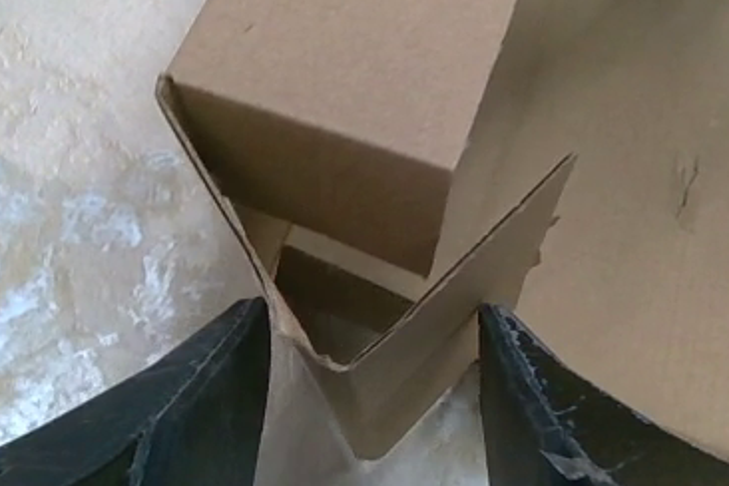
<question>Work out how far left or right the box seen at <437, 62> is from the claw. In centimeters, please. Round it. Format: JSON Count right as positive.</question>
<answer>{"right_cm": 1}</answer>
